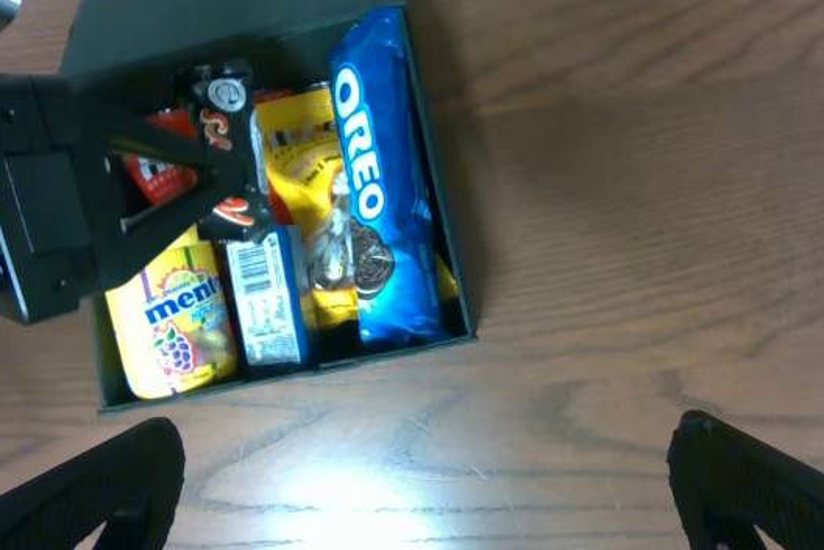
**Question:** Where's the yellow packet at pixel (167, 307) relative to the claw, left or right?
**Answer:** Left

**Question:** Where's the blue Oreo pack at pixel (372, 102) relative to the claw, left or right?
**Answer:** Left

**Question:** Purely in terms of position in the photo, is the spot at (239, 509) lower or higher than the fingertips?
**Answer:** Lower

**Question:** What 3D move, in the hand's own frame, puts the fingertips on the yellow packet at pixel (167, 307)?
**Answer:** 125 mm left, 49 mm down, 143 mm forward

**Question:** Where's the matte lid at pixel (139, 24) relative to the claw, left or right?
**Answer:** Left

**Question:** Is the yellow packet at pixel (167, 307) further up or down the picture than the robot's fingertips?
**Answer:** Up

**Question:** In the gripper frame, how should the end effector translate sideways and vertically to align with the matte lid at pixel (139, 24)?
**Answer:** 161 mm left, 78 mm up

